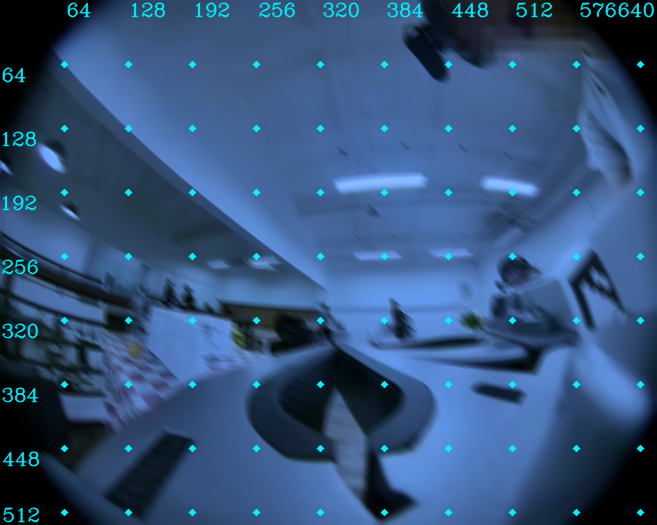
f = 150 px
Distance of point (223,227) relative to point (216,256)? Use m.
Point (223,227) lies at a distance from point (216,256) of about 2.10 m.
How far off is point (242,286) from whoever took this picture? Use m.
Along the camera's viewing axis, point (242,286) is 5.81 m out.
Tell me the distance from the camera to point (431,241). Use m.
The estimated depth of point (431,241) from the camera is 4.19 m.
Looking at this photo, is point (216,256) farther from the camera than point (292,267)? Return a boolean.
True
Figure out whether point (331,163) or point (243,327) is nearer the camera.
Point (243,327) and point (331,163) differ in depth, and the closer of them is point (243,327).
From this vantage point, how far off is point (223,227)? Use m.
The depth of point (223,227) is 3.77 m.
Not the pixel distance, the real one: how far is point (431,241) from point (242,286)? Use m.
distance from point (431,241) to point (242,286) is roughly 7.01 m
